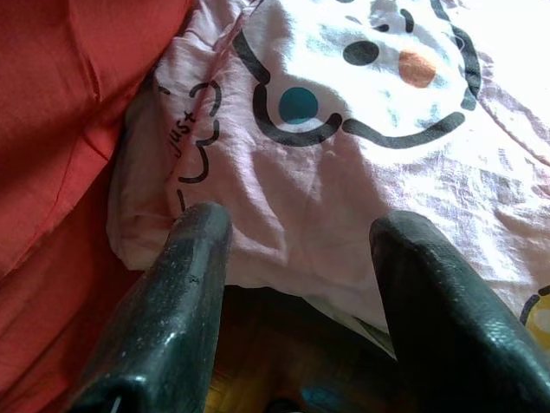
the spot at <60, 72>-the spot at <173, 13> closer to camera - the spot at <60, 72>
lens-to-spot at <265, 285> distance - 29 centimeters
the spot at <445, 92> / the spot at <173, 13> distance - 22 centimeters
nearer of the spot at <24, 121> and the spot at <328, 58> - the spot at <24, 121>
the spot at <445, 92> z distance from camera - 25 centimeters
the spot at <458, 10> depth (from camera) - 28 centimeters
